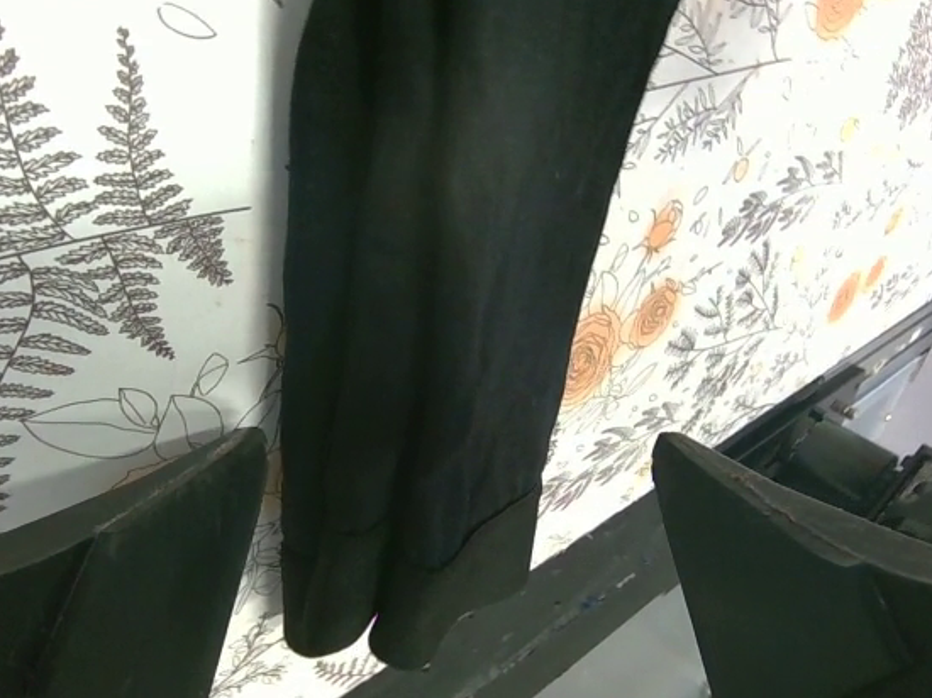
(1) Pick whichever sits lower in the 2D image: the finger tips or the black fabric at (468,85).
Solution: The finger tips.
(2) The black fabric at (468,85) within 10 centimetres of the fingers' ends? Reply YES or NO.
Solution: YES.
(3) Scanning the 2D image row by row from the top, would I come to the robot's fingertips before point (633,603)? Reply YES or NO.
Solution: YES.
